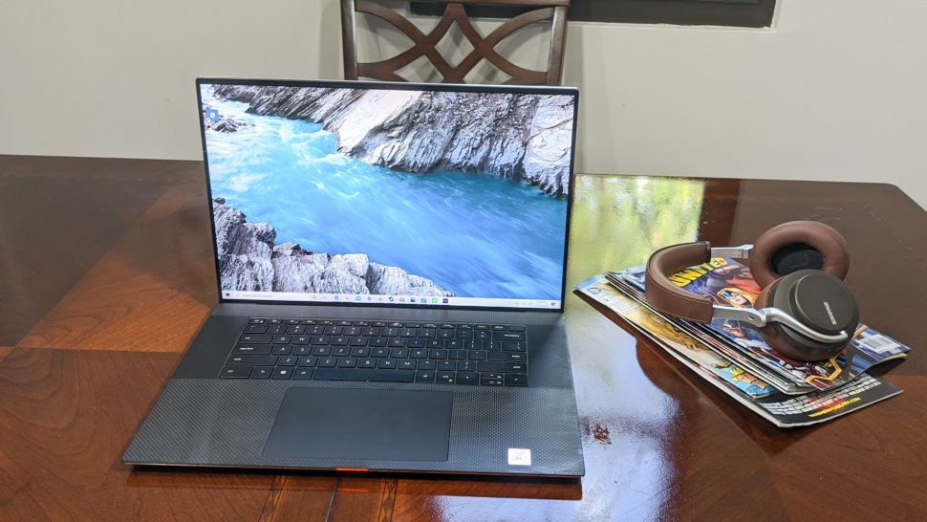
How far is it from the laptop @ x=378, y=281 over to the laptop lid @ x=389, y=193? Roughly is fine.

9 cm

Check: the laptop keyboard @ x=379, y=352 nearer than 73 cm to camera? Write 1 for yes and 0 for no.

0

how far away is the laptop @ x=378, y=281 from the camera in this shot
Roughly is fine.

102 cm

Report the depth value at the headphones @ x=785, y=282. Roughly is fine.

97 cm

